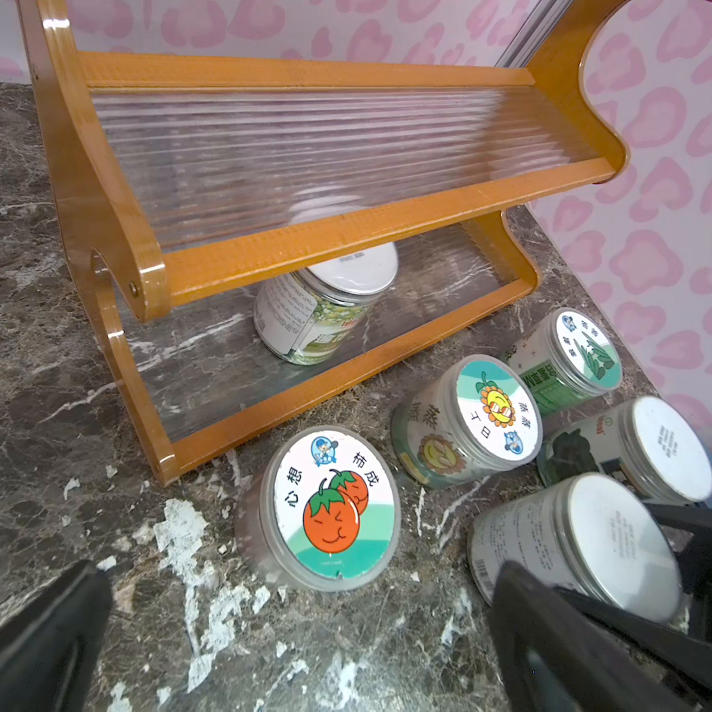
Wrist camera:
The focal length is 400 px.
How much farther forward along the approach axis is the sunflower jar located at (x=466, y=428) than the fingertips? 171 mm.
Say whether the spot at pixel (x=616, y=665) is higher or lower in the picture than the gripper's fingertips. Lower.
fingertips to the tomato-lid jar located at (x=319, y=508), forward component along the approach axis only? 99 mm.
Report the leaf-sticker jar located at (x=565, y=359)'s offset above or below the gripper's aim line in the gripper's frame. Down by 79 mm.
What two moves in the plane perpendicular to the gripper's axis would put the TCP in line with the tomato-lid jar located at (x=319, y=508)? Right by 12 mm and down by 82 mm.
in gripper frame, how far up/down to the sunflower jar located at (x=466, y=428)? Down by 85 mm.
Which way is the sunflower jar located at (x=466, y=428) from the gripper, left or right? Right.
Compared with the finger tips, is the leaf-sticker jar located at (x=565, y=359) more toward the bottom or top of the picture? Top.
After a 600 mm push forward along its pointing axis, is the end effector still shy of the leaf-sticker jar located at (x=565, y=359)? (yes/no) No.
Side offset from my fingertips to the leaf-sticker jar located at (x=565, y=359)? Right by 244 mm.
